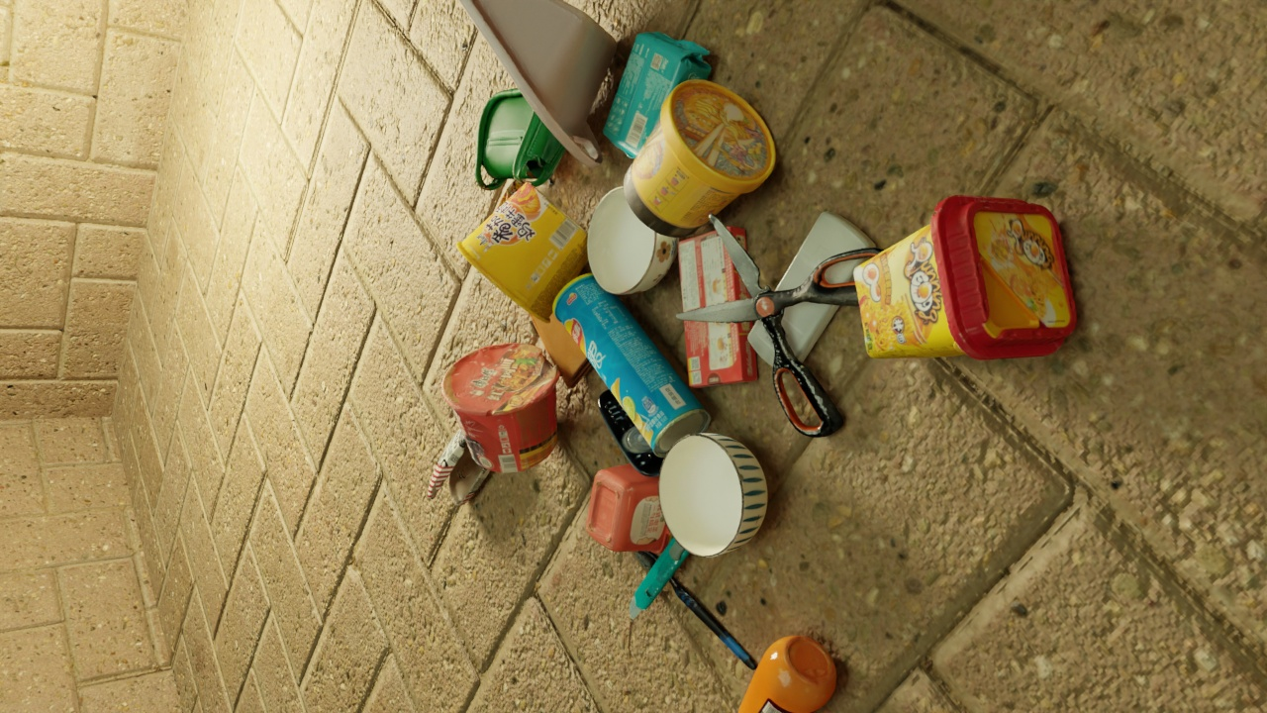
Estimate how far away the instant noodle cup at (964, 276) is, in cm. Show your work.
Opposite edges: (852, 276), (1070, 276)
Physical size ≈ 16.1 cm
Size in the image = 1070 − 852 = 218 px
Focal length ≈ 910 px
Depth = focal length × physical size ÷ size in the image = 910 × 16.1 ÷ 218 = 67.2 cm
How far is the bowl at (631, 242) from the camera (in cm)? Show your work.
Opposite edges: (593, 212), (662, 278)
Physical size ≈ 10.2 cm
Size in the image = √((662 − 593)² + (278 − 212)²) = 95 px
Depth = focal length × physical size ÷ size in the image = 910 × 10.2 ÷ 95 = 97.7 cm
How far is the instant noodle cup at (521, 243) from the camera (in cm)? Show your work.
Opposite edges: (460, 241), (549, 318)
Physical size ≈ 13.4 cm
Size in the image = √((549 − 460)² + (318 − 241)²) = 118 px
Depth = focal length × physical size ÷ size in the image = 910 × 13.4 ÷ 118 = 103.3 cm
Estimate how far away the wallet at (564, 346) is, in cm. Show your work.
Opposite edges: (531, 316), (573, 387)
Physical size ≈ 9.9 cm
Size in the image = √((573 − 531)² + (387 − 316)²) = 82 px
Depth = focal length × physical size ÷ size in the image = 910 × 9.9 ÷ 82 = 109.9 cm
